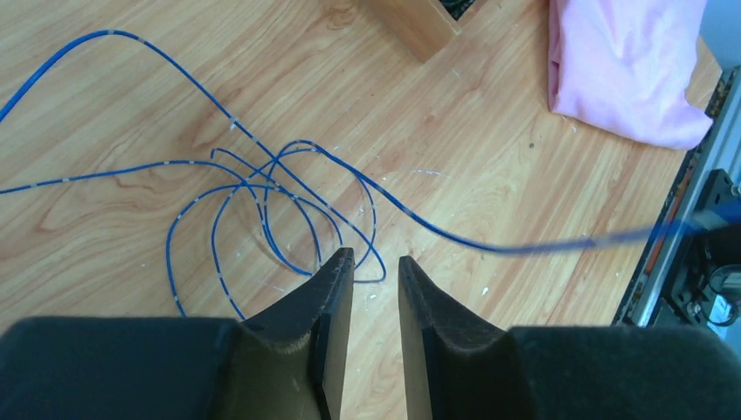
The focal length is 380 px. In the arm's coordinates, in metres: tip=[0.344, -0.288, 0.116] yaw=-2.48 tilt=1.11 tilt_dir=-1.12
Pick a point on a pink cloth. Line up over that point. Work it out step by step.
Pink cloth: pixel (624, 41)
Spot straight below the gripper: (314, 269)
Offset right in the image ~ 0.288 m
Offset up in the image ~ 0.230 m
Image right, in the arm's axes = (cos(yaw), sin(yaw)) = (cos(-2.48), sin(-2.48)) = (-0.789, -0.614)
Image up, in the arm's axes = (-sin(yaw), cos(yaw)) = (0.614, -0.789)
Move = offset right * image right + offset up * image up = 0.288 * (-0.789, -0.614) + 0.230 * (0.614, -0.789) = (-0.086, -0.358) m
New position = tip + move = (0.344, -0.288) + (-0.086, -0.358) = (0.258, -0.646) m
Distance to move = sqrt((-0.086)**2 + (-0.358)**2) = 0.368 m
Lined up before moving (within 0.02 m)? 0.368 >= 0.02, so no
